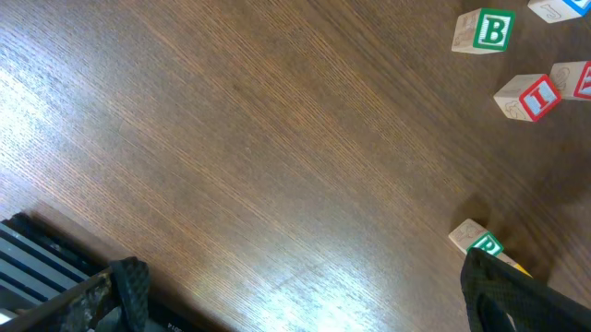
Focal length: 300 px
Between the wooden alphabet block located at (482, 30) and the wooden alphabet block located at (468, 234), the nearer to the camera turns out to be the wooden alphabet block located at (482, 30).
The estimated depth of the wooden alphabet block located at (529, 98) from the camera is 26 cm.
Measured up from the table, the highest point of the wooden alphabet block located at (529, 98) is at 3 cm.
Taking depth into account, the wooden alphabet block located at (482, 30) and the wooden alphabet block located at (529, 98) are 7 cm apart.
